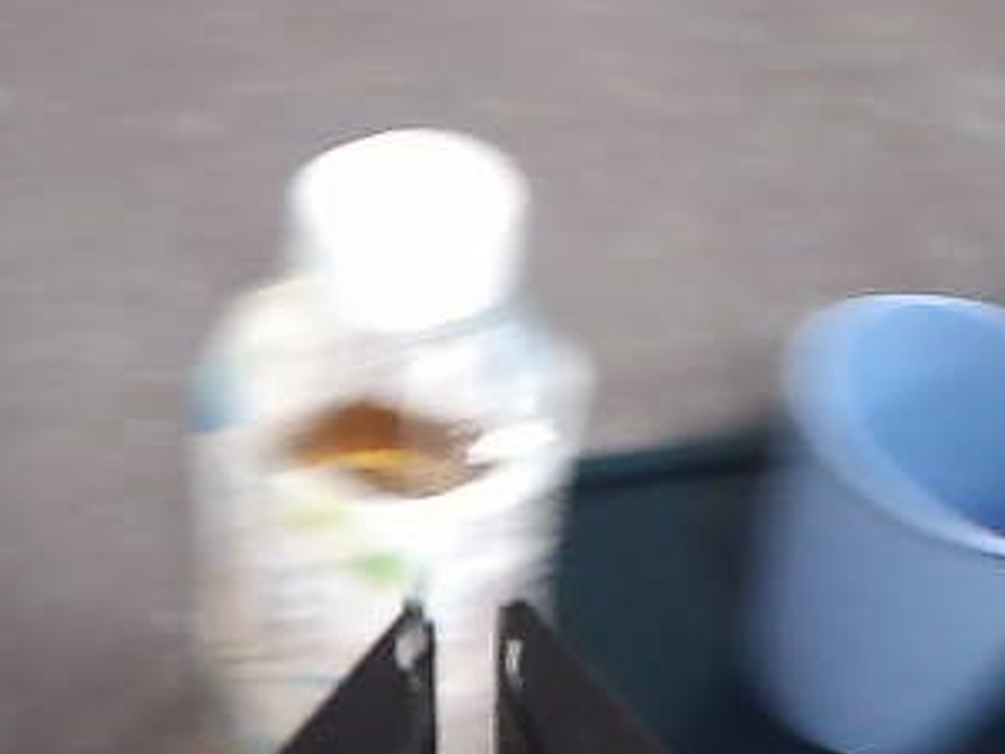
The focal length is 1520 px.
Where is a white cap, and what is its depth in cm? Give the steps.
Pixel: (413, 216)
Opposite edges: (407, 132), (407, 330)
Size in pixels = 330 - 132 = 198 px
True size ≈ 3.6 cm
Distance from the camera = focal length * true size / size in pixels = 1520 * 3.6 / 198 = 27.6 cm
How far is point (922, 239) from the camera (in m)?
0.594
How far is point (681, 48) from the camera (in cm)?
66.9
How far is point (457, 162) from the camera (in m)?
0.265
